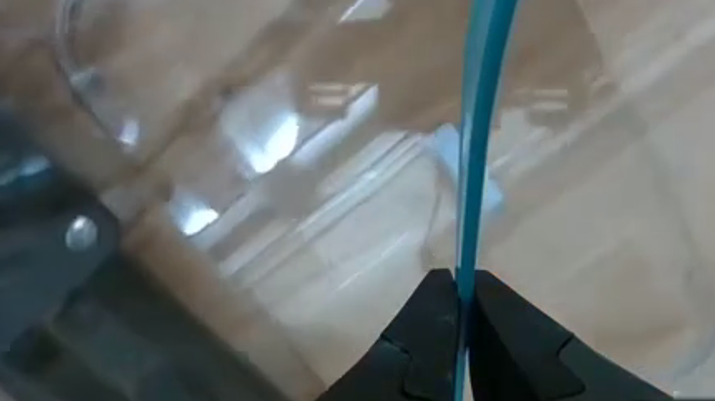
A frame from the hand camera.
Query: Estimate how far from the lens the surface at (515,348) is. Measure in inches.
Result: The camera is 2.7 in from the surface at (515,348).
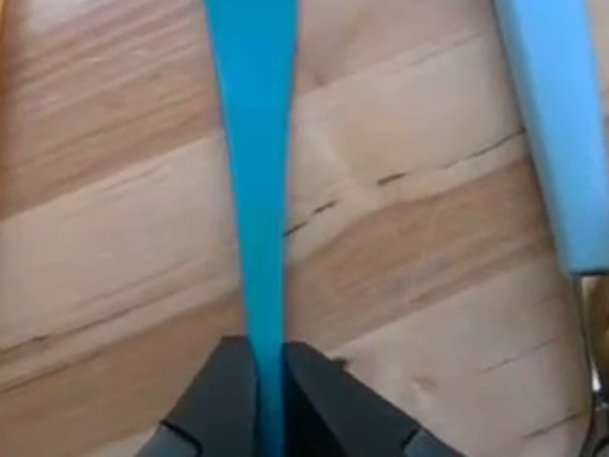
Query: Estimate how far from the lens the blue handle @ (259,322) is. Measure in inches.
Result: The camera is 4.4 in from the blue handle @ (259,322).
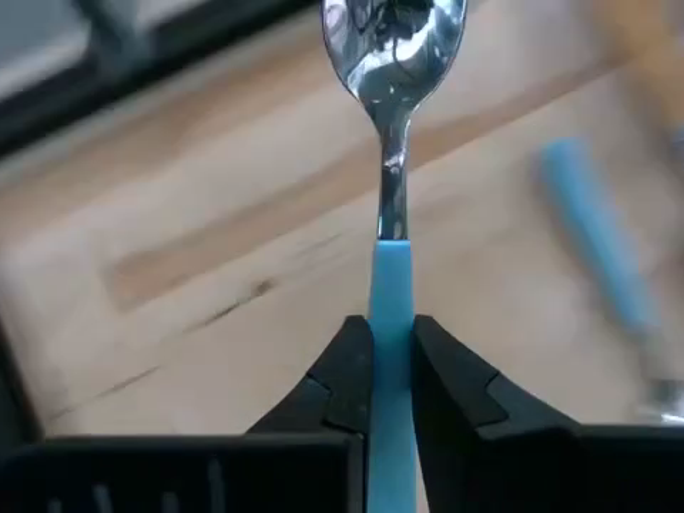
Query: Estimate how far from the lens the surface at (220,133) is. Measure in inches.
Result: The camera is 8.6 in from the surface at (220,133).
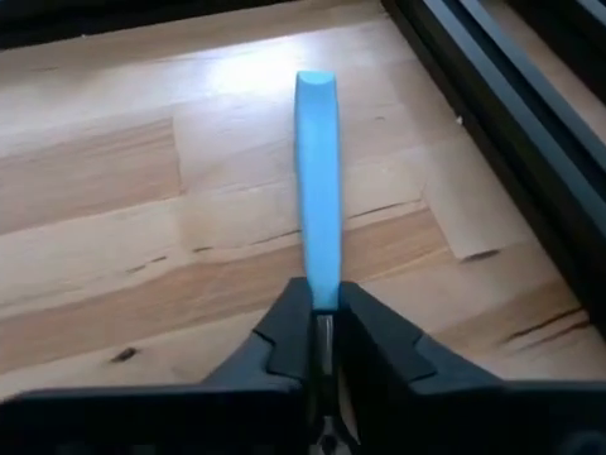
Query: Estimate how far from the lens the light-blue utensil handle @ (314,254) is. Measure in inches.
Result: The camera is 4.5 in from the light-blue utensil handle @ (314,254).
